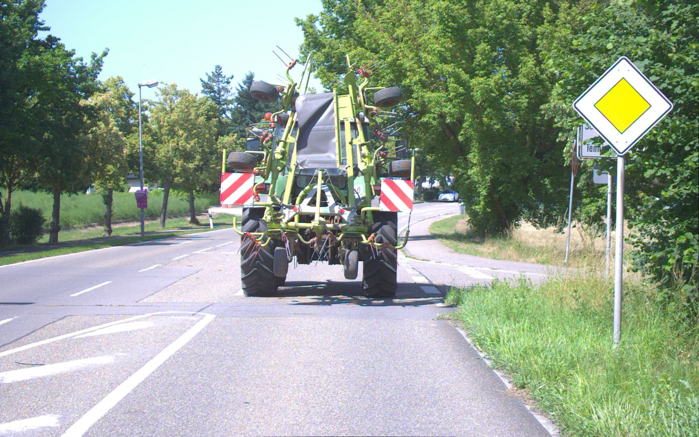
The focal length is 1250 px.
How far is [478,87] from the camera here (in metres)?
40.4

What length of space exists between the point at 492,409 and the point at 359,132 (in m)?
8.24

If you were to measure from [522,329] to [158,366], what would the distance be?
3.56 m

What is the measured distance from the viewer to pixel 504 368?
10.6 meters

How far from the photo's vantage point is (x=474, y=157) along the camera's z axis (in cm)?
4927

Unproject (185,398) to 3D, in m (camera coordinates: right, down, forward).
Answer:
(-1.21, 1.37, 9.34)

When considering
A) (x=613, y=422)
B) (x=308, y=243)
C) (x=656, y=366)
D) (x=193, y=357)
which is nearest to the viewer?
(x=613, y=422)

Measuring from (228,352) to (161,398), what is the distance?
264 cm

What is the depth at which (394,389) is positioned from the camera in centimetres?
985

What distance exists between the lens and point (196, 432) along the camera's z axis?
7973mm

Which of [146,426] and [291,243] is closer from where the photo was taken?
[146,426]

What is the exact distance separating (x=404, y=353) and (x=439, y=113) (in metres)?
36.0

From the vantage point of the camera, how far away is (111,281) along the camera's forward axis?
22088 mm

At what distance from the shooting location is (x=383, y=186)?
1743 centimetres

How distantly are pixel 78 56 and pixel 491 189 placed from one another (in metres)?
15.5

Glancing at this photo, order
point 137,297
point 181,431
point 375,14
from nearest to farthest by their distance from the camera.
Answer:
point 181,431 < point 137,297 < point 375,14

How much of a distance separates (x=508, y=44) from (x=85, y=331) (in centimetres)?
2970

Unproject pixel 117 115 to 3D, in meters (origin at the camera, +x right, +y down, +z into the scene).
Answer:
(-10.47, -4.46, 56.70)

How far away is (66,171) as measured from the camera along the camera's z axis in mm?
53258

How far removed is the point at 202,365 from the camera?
11025 millimetres

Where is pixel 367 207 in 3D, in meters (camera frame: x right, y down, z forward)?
(0.27, -0.09, 16.51)

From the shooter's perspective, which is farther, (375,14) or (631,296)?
(375,14)

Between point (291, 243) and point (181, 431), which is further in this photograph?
point (291, 243)
